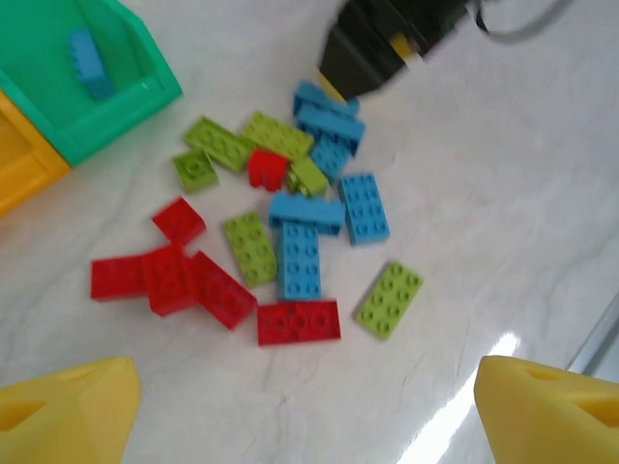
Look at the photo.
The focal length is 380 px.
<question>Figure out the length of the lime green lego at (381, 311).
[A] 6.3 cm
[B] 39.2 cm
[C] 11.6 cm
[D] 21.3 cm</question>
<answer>[A] 6.3 cm</answer>
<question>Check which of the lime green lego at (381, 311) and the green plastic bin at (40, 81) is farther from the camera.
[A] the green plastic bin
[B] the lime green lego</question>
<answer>[A] the green plastic bin</answer>
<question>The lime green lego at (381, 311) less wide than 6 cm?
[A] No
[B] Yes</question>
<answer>[B] Yes</answer>
